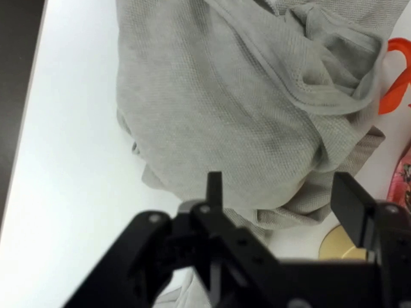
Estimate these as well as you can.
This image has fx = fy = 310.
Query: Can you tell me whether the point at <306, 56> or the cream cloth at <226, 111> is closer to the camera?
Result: the point at <306, 56>
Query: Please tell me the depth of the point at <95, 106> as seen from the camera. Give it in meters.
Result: roughly 0.327 meters
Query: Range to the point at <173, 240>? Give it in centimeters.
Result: roughly 11.4 centimeters
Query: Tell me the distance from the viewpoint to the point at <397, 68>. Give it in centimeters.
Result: roughly 36.3 centimeters
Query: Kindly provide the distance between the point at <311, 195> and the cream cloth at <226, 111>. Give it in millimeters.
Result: roughly 128 millimeters
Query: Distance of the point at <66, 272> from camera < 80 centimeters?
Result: yes
